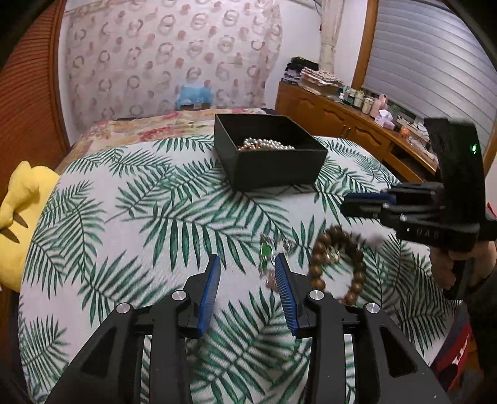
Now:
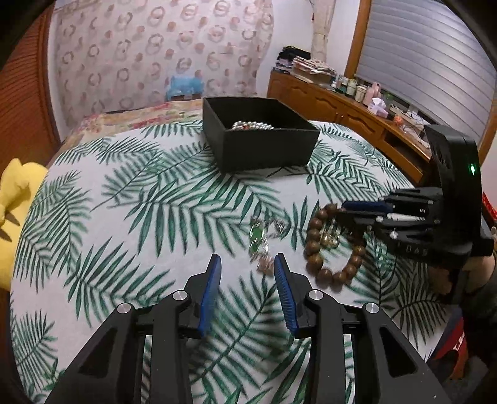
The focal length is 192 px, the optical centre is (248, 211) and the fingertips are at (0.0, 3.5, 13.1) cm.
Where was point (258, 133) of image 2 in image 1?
[269, 154]
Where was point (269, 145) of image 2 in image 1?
[279, 164]
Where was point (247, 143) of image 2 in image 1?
[258, 162]
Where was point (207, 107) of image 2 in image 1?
[218, 125]
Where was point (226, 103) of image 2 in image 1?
[237, 119]
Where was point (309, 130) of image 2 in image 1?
[318, 150]
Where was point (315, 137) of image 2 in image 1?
[323, 156]
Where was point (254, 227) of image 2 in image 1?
[264, 245]
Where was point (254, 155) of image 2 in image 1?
[265, 174]
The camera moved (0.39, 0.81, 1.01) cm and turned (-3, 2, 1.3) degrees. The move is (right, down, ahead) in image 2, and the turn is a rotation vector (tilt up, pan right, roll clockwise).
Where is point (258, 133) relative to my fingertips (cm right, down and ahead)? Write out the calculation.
Match in image 1: (269, 154)
Lens distortion: too large to triangulate
Estimated depth ~ 19.2 cm
Right of the camera ~ 1.1 cm
Down from the camera ~ -8.3 cm
Offset = (right, down, depth) - fingertips = (1.1, -8.3, 19.2) - (0.0, 3.5, 13.1) = (1.1, -11.8, 6.1) cm
Would closing now pinch that exact spot? no
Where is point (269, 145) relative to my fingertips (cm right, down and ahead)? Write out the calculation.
Match in image 1: (279, 164)
Lens distortion: small
Corrected for the turn = (279, 164) rotated by (3, -2, -1.3) degrees = (271, 153)
Disparity in y = 153 - 145 = 8 px, too small to triangulate
Estimated depth ~ 21.0 cm
Right of the camera ~ 2.4 cm
Down from the camera ~ -7.6 cm
Offset = (right, down, depth) - fingertips = (2.4, -7.6, 21.0) - (0.0, 3.5, 13.1) = (2.4, -11.1, 7.9) cm
Would closing now pinch that exact spot? no
